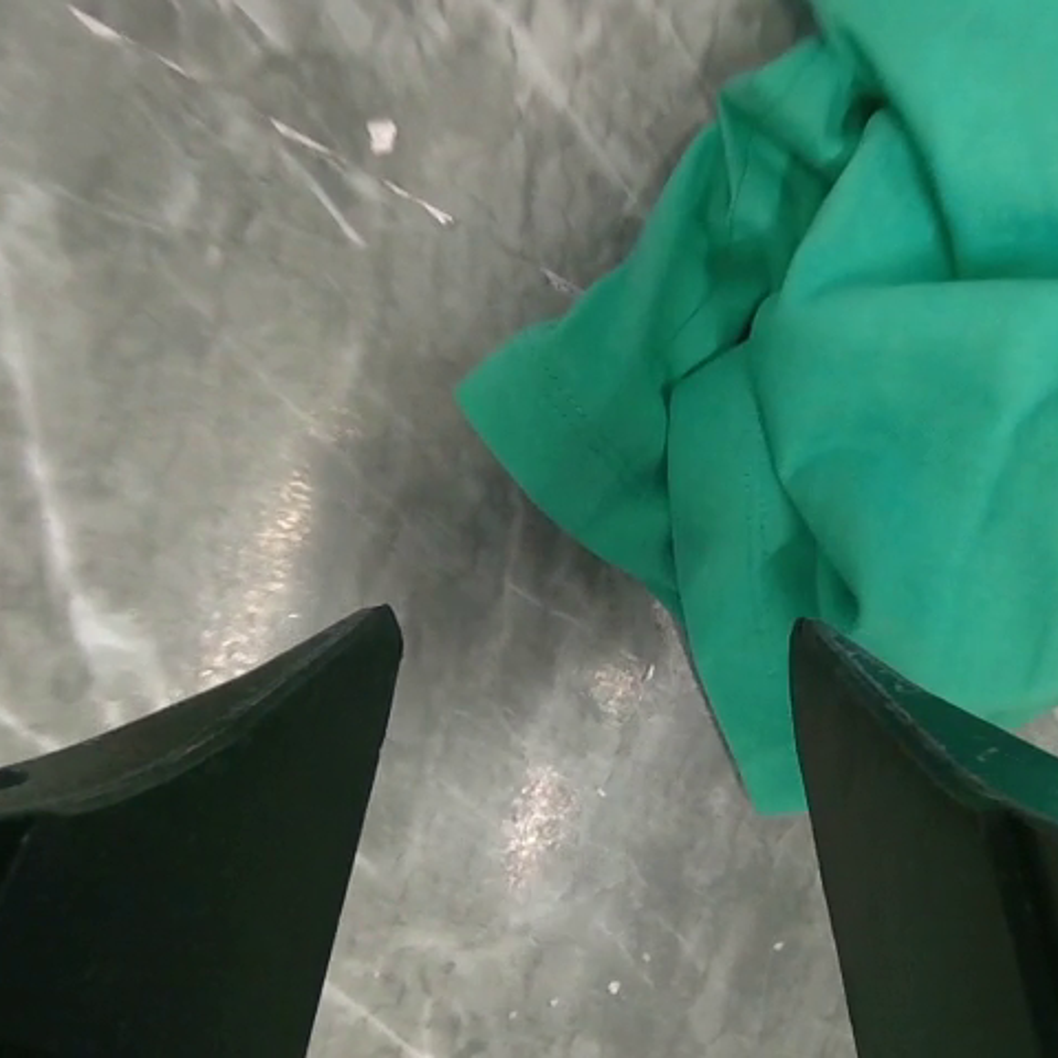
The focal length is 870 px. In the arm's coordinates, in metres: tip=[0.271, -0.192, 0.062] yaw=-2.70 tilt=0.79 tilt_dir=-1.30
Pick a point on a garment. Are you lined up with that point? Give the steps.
Garment: pixel (948, 373)
Where the gripper would land if lowered vertically: (563, 590)
Offset right in the image ≈ 0.070 m
Offset up in the image ≈ 0.048 m
Image right, in the arm's axes = (cos(yaw), sin(yaw)) = (cos(-2.70), sin(-2.70)) = (-0.904, -0.427)
Image up, in the arm's axes = (-sin(yaw), cos(yaw)) = (0.427, -0.904)
Move = offset right * image right + offset up * image up = 0.070 * (-0.904, -0.427) + 0.048 * (0.427, -0.904) = (-0.043, -0.073) m
New position = tip + move = (0.271, -0.192) + (-0.043, -0.073) = (0.228, -0.265) m
Length of the move = sqrt((-0.043)^2 + (-0.073)^2) = 0.085 m
Lined up (within 0.02 m)? 0.085 >= 0.02, so no
